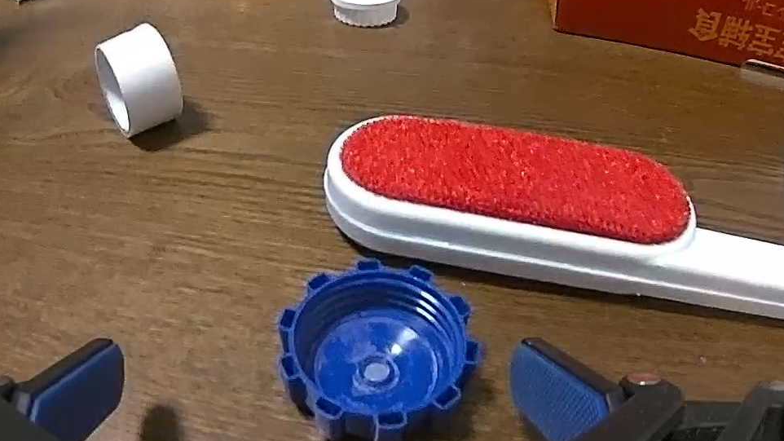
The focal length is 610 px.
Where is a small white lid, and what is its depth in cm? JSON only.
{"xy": [365, 2], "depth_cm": 33.0}
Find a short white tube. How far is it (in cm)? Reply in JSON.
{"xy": [139, 91], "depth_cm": 23.9}
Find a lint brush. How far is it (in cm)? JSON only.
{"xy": [567, 213], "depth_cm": 17.6}
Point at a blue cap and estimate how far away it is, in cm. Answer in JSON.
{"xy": [377, 366], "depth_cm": 16.3}
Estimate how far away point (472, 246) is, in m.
0.18
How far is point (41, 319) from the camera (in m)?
0.19
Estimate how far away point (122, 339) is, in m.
0.18
